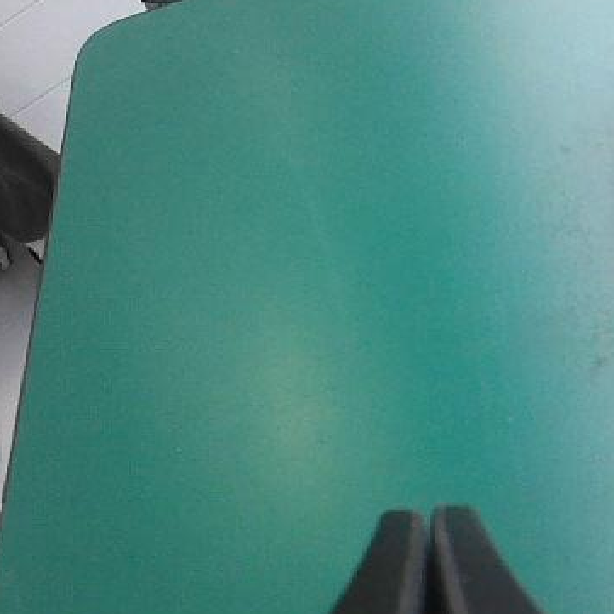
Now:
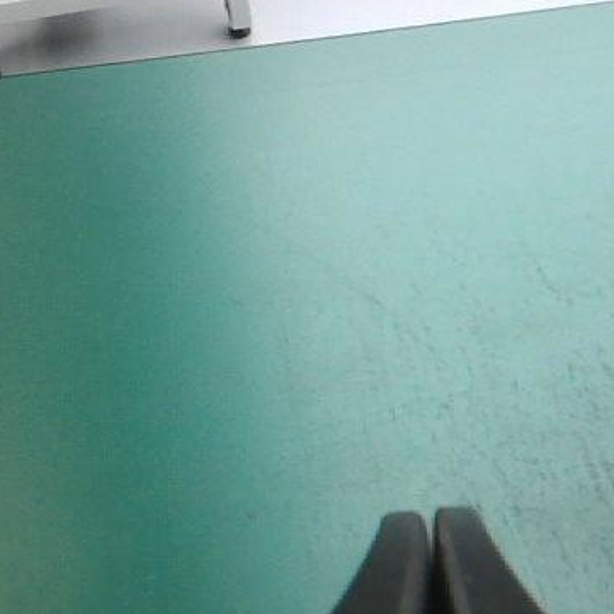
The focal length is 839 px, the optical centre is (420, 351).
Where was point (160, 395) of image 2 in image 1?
[506, 259]
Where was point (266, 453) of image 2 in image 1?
out of view
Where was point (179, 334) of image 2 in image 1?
[519, 198]
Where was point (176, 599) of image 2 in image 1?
[539, 452]
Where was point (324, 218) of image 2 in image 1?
out of view
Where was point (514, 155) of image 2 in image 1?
out of view
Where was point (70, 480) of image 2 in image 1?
[432, 342]
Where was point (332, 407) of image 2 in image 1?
out of view
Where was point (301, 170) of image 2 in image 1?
out of view
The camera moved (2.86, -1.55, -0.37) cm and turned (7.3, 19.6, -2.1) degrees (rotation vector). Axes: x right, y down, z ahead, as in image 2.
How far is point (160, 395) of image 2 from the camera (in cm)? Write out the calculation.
Match in image 1: (506, 259)
Lens distortion: small
With the camera's turn undone = (506, 259) rotated by (-7.3, -19.6, 2.1) degrees = (216, 364)
Shift in x = 216 - 160 = 56 px
Pixels from centre = 216 - 420 = -204 px
Depth = (focal length · move right - pixels from centre · move ahead) / shift = (839 · 2.86 - (-204) · (-0.37)) / 56 = (2399.54 - 75.48) / 56 = 2324.06 / 56 = 41.5 cm
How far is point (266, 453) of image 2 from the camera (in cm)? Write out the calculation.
Match in image 1: out of view, so can't triangulate
Depth by eye ≈ 40.5 cm
